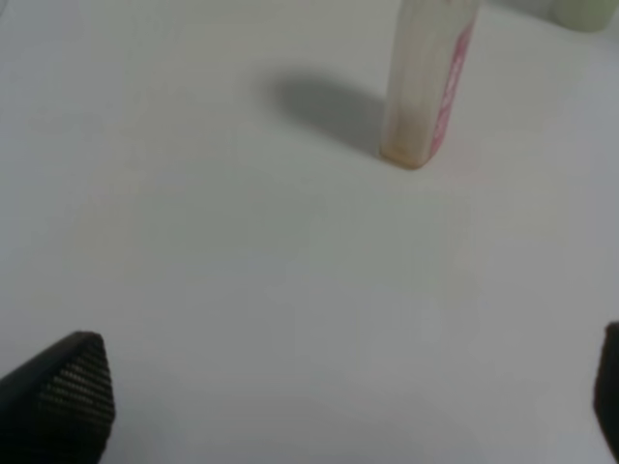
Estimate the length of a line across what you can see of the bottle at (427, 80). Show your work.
True size ≈ 4.0 cm
Opposite edges: (390, 71), (456, 88)
Size in pixels = √((456 − 390)² + (88 − 71)²) = 68 px
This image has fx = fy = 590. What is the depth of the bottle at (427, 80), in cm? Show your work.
Depth = focal length × true size ÷ size in pixels = 590 × 4.0 ÷ 68 = 34.7 cm
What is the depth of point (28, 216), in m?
0.352
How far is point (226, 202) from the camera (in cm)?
35.9
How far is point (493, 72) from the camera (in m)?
0.442
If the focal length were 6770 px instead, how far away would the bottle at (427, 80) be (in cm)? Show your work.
Depth = focal length × true size ÷ size in pixels = 6770 × 4.0 ÷ 68 = 398.2 cm
